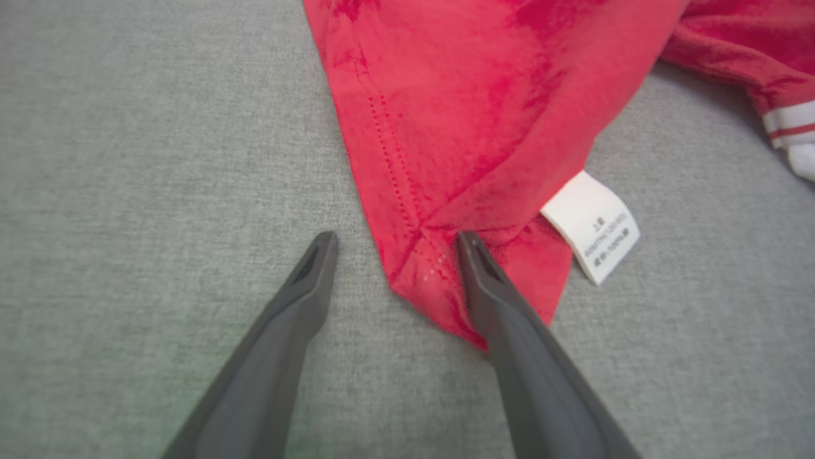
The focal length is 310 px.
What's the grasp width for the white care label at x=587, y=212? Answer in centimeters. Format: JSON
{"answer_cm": 3.2}
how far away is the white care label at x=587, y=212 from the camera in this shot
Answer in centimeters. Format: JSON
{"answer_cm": 10.4}
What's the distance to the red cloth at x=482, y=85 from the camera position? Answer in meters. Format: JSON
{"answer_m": 0.133}
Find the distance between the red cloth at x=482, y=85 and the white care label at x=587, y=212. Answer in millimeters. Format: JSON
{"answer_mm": 69}
